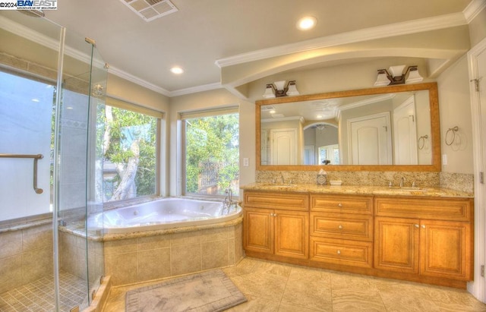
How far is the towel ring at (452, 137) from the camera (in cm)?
206.4
